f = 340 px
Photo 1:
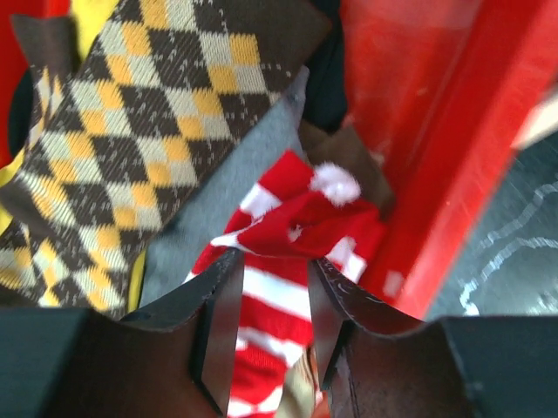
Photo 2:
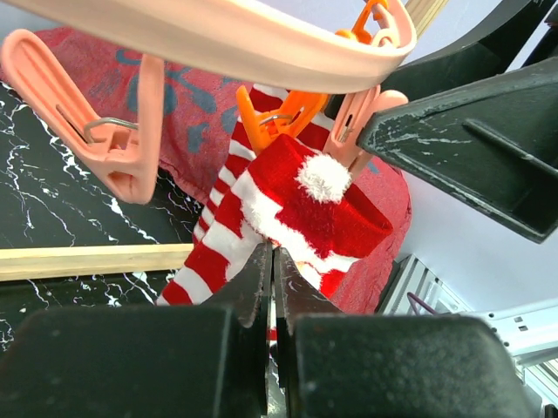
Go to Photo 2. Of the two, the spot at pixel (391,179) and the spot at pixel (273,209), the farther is the spot at pixel (391,179).
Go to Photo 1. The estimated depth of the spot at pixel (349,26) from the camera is eighteen centimetres.
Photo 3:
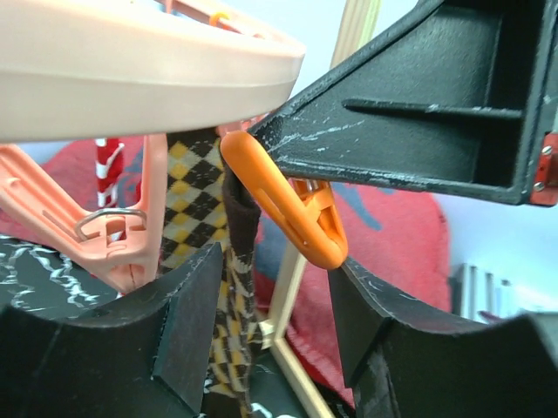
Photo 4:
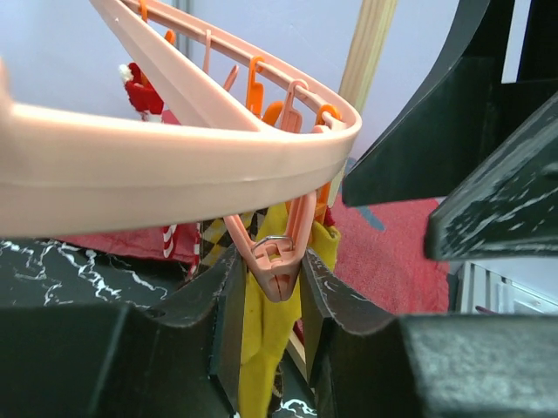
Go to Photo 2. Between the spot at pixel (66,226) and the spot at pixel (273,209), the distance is thirty-eight centimetres.
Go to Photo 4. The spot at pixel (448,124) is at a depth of fourteen centimetres.
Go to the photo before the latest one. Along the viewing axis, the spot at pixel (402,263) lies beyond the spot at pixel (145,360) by thirty-six centimetres.
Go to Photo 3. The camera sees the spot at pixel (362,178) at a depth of eleven centimetres.
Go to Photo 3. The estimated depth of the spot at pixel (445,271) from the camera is fifty-two centimetres.
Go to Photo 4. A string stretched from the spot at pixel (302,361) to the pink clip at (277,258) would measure thirty-five centimetres.
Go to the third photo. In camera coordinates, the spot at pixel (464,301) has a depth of fifty-seven centimetres.
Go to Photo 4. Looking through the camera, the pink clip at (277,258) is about thirteen centimetres away.
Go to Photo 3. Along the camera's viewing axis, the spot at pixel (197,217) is twenty-seven centimetres out.
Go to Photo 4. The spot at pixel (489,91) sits fifteen centimetres from the camera.
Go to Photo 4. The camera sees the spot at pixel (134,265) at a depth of fifty-three centimetres.
